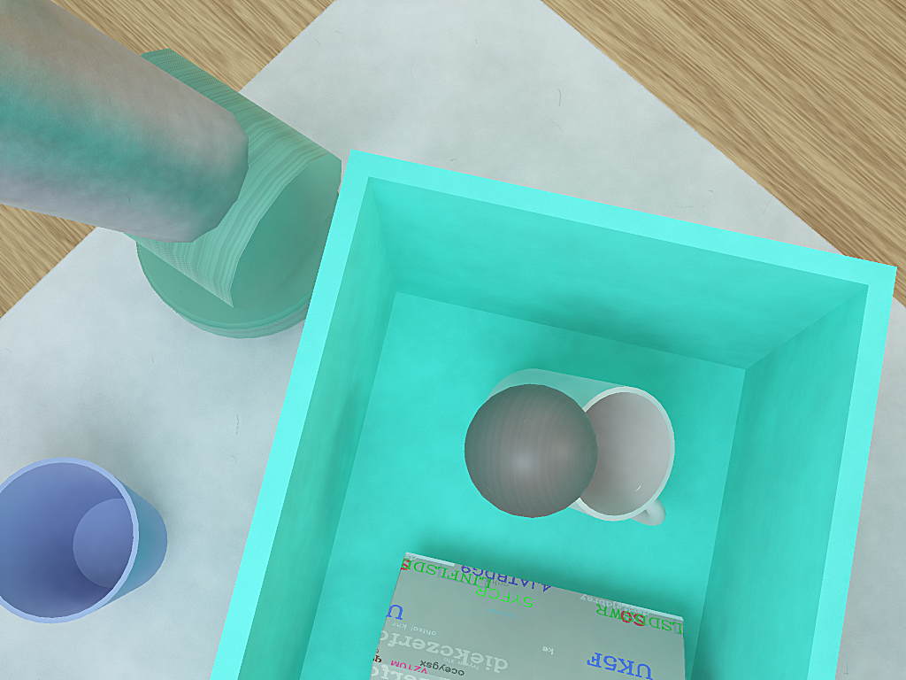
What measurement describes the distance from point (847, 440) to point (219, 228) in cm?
32.6

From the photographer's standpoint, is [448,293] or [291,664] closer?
[291,664]

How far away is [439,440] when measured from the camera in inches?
27.31

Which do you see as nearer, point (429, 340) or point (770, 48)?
point (429, 340)

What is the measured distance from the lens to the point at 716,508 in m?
0.68

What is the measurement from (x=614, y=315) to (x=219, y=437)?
268 millimetres

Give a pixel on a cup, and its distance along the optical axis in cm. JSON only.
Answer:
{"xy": [73, 540], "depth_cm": 68.1}

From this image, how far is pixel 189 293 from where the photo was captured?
0.68m

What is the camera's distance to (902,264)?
1.43m

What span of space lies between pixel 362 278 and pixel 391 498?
0.621ft

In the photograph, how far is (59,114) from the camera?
0.37 metres

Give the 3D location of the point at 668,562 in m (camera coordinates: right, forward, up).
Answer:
(0.137, 0.676, -0.141)

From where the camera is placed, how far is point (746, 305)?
1.851ft

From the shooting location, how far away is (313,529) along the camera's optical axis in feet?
1.90

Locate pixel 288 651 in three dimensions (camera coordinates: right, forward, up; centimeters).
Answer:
(-9.1, 59.0, -17.2)

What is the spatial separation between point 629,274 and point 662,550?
211mm

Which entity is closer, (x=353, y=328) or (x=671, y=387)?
(x=353, y=328)

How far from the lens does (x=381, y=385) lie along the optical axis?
70.1 cm
